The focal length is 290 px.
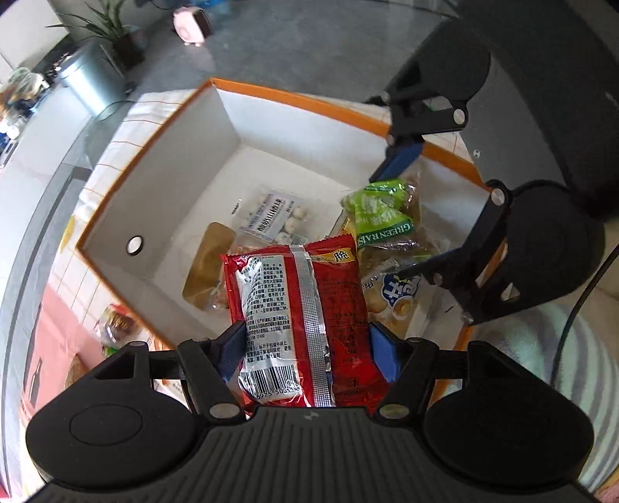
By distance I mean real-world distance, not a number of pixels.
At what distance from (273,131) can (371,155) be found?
0.371ft

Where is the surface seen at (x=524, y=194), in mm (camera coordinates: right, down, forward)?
(80, -24, 84)

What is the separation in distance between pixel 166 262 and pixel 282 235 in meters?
0.134

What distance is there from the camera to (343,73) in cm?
96.0

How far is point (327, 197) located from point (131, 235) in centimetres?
20.1

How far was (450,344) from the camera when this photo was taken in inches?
8.72

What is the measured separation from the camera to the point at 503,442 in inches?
1.63

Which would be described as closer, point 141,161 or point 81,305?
point 141,161

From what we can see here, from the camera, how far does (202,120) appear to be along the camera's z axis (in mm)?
258

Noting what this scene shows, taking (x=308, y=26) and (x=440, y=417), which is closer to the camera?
(x=440, y=417)

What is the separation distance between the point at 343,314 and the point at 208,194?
8.92 inches

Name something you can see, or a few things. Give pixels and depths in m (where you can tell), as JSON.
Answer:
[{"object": "red snack packet", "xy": [293, 293], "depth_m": 0.146}, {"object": "blue-and-white biscuit packet", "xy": [394, 298]}, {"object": "brown-topped packet", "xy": [209, 263], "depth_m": 0.247}, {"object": "striped sleeve", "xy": [542, 348], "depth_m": 0.201}, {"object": "metal bin", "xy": [92, 81], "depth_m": 0.885}, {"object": "green raisin bag", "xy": [379, 224], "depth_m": 0.183}]

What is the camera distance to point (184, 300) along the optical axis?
0.265m

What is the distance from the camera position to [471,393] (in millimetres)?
61

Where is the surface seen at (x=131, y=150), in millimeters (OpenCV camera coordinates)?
(-268, -163, 351)

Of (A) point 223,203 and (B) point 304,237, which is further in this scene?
(A) point 223,203

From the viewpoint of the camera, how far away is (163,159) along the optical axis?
0.788 ft

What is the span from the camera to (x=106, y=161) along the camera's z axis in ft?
1.164
